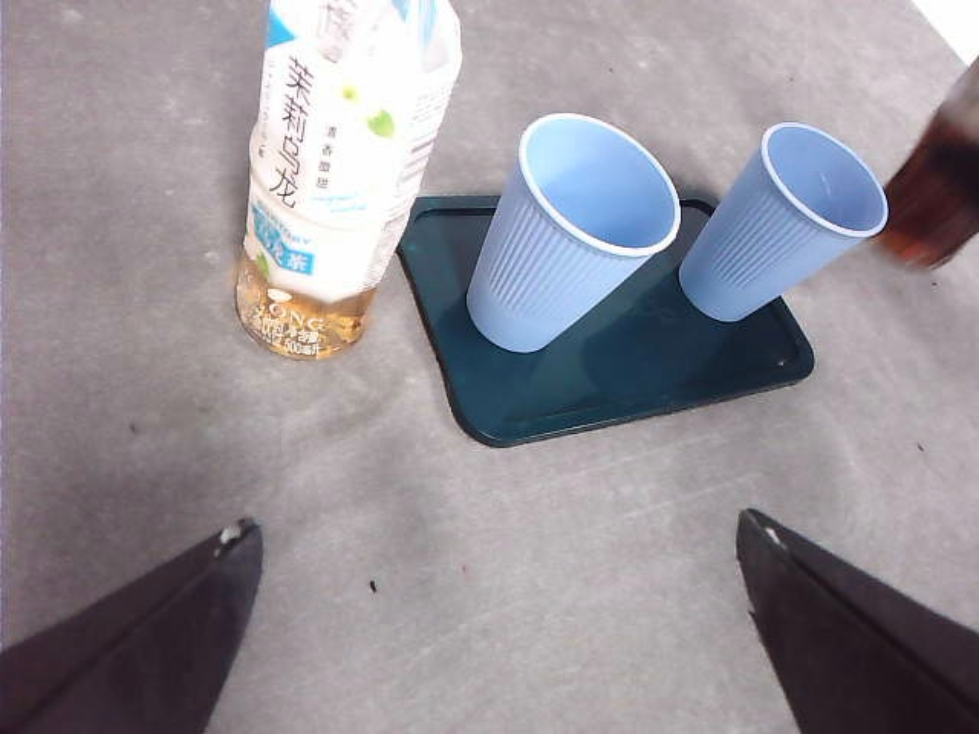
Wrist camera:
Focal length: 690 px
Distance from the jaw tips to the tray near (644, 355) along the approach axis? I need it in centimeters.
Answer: 29.5
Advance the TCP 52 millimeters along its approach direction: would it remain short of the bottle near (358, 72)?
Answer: Yep
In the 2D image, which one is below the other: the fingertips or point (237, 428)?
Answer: The fingertips
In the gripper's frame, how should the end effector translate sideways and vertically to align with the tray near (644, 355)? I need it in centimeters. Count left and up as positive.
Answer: [-8.7, -7.0]
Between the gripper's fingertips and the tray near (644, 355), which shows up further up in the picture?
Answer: The tray near (644, 355)
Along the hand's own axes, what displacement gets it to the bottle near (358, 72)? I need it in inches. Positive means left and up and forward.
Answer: [1.7, 3.2, 4.8]
